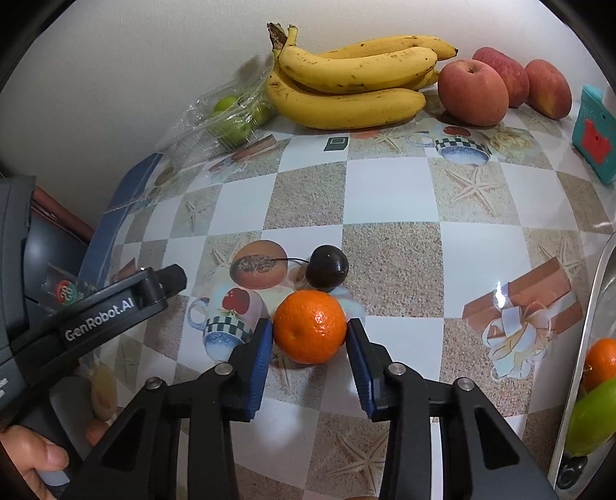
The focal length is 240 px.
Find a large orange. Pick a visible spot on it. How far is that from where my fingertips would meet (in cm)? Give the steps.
Where the fingertips would meet: at (308, 329), depth ≈ 12.9 cm
Large orange: at (308, 320), depth ≈ 10.9 cm
Forward = object depth - fingertip depth = 10.9 - 12.9 = -2.0 cm
Right of the fingertips ≈ 0.0 cm
Down from the fingertips ≈ -1.0 cm
Straight-line distance = sqrt(forward^2 + right^2 + down^2) = sqrt((-2.0)^2 + 0.0^2 + (-1.0)^2) = 2.2 cm
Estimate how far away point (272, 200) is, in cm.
19.8
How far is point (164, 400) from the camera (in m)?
0.058
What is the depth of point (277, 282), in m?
0.166
